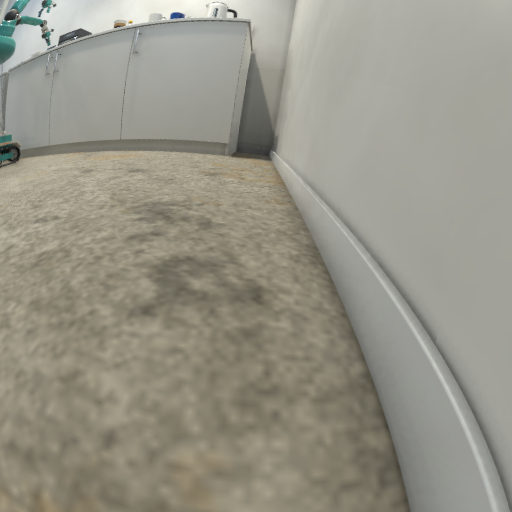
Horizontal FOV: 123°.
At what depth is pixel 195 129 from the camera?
3.706ft

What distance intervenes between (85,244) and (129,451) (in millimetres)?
223

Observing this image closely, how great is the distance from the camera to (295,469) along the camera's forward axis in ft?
0.25

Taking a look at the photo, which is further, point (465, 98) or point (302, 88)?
point (302, 88)

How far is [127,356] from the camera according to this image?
119 mm

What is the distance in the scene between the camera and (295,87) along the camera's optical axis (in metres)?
0.73

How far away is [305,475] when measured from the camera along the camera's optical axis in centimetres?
7.4

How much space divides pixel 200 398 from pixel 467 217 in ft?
0.53

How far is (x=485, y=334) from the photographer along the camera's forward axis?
6.2 centimetres

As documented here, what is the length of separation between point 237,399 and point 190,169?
0.71 metres

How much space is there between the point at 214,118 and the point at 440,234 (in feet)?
4.17

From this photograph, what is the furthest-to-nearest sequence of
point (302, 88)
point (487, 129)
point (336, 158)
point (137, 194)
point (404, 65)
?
point (302, 88) > point (137, 194) > point (336, 158) > point (404, 65) > point (487, 129)

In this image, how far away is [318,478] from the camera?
0.07 metres

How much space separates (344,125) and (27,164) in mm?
1491

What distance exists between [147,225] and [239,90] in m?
1.25

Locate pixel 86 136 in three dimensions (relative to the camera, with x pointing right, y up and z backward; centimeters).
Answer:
(-106.5, 75.1, -110.3)

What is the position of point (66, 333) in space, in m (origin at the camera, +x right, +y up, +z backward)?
(-0.126, -0.052, -0.118)

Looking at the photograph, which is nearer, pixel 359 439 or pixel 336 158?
pixel 359 439

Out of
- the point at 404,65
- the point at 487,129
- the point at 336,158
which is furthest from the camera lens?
the point at 336,158

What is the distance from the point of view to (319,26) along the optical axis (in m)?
0.38

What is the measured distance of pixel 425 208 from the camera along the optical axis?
114 millimetres

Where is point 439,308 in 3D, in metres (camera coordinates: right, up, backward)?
(0.093, -0.027, -0.094)
